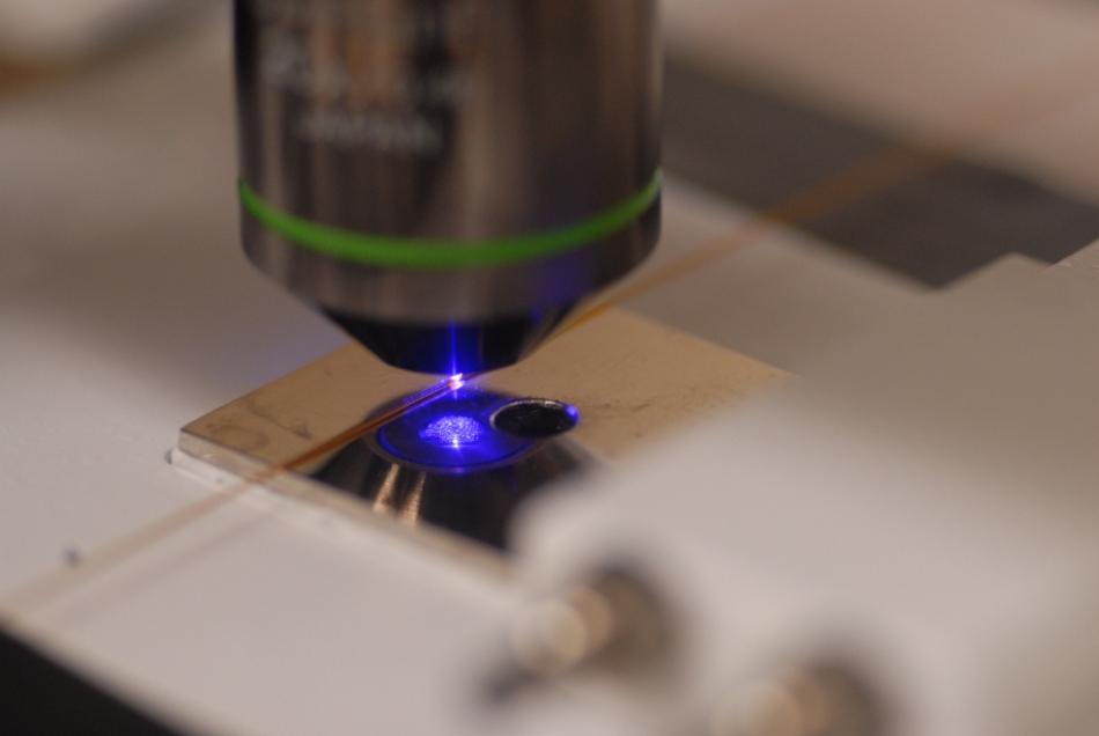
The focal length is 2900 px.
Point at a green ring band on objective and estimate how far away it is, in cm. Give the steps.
Position in the image: (445, 249)
Edges: (258, 221), (654, 200)
Size in pixels = √((654 − 258)² + (221 − 200)²) = 397 px
Real size ≈ 2.6 cm
Depth = focal length × real size ÷ size in pixels = 2900 × 2.6 ÷ 397 = 19.0 cm
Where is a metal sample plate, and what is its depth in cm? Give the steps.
Position in the image: (467, 425)
Edges: (176, 457), (777, 374)
Size in pixels = √((777 − 176)² + (457 − 374)²) = 607 px
Real size ≈ 4.5 cm
Depth = focal length × real size ÷ size in pixels = 2900 × 4.5 ÷ 607 = 21.5 cm
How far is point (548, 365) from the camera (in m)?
0.222
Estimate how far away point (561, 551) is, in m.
0.173
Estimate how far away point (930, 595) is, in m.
0.166
